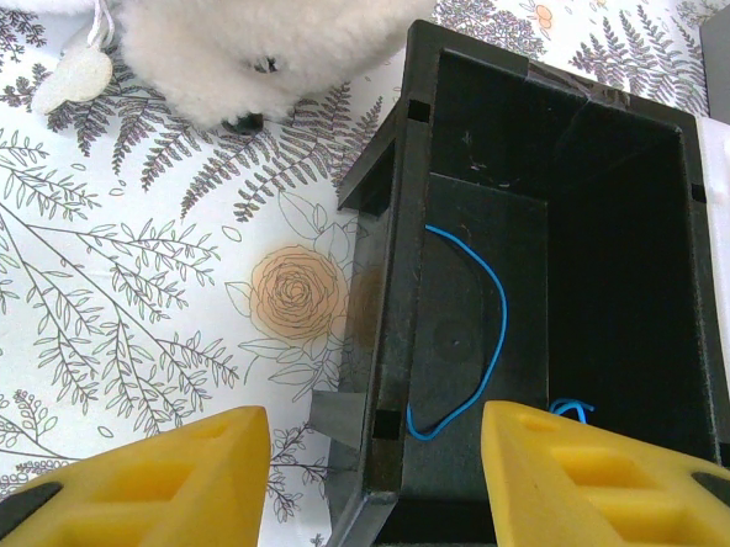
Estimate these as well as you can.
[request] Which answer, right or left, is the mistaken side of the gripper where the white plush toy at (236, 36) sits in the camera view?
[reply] Right
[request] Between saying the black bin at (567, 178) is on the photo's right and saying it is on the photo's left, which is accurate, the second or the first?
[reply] The first
